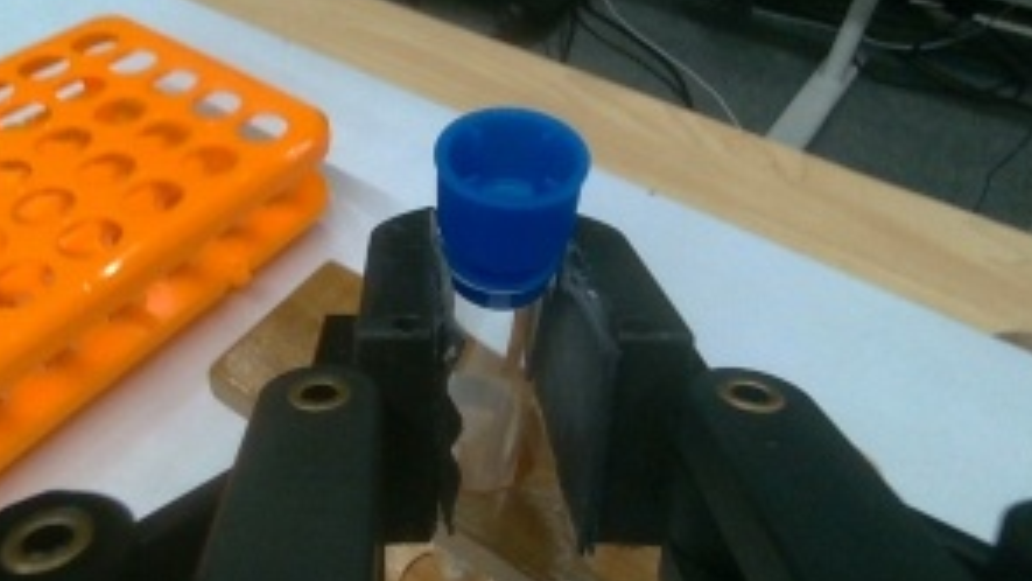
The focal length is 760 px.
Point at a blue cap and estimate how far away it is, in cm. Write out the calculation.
Location: (512, 155)
Edges: (512, 110), (512, 306)
Span in the image = 306 - 110 = 196 px
True span: about 2.2 cm
Depth = focal length * true span / span in the image = 760 * 2.2 / 196 = 8.5 cm
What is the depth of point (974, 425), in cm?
22.9
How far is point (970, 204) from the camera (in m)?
1.288
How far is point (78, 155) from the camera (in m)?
0.239
